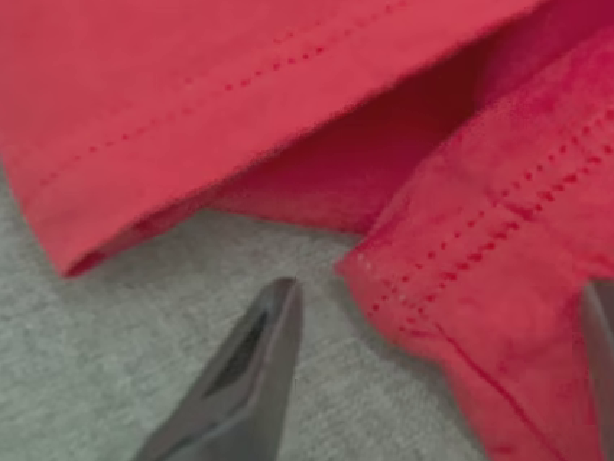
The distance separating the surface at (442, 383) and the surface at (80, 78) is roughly 0.07 m.
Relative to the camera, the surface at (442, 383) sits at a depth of 0.10 m.
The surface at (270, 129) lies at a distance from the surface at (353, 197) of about 0.02 m.
